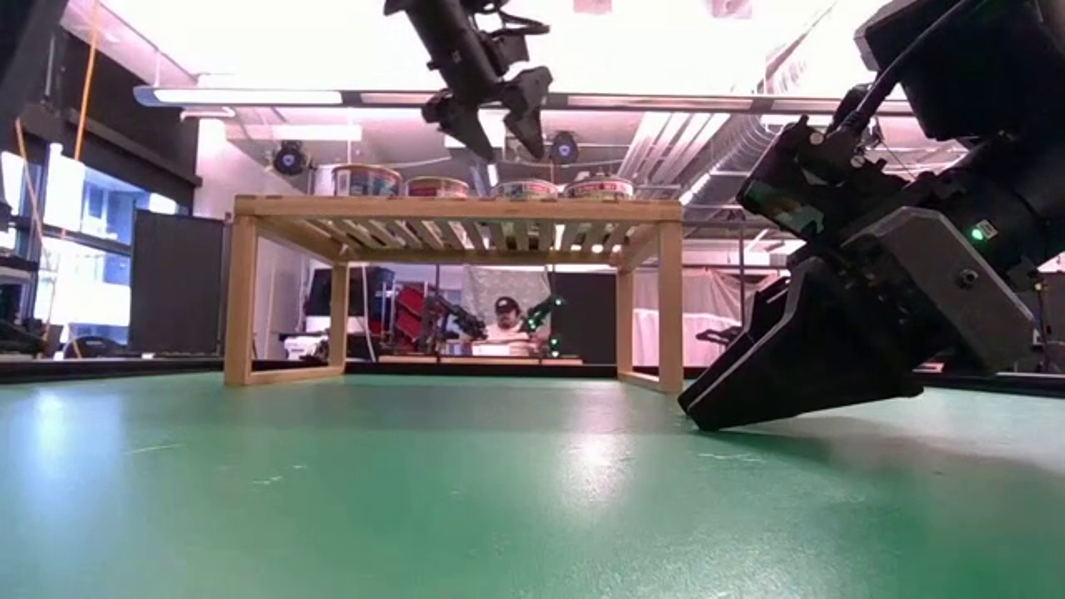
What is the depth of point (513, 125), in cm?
58.2
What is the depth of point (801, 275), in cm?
21.1
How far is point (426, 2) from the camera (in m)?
0.531
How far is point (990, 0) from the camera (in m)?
0.198
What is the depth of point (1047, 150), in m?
0.220
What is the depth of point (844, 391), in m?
0.203
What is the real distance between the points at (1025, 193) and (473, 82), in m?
0.486
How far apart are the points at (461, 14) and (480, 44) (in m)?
0.034
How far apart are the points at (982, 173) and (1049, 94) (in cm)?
3.4
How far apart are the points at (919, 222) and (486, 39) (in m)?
0.518
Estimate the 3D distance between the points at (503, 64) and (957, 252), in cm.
52.4
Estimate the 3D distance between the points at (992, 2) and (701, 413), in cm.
18.6
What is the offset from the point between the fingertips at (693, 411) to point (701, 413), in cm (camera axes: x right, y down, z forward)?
-0.6, -0.6, -3.3
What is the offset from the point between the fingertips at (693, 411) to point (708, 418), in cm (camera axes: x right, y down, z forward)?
-0.4, -0.4, -3.4
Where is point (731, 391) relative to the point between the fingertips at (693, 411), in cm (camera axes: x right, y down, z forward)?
0.4, -1.6, -3.8
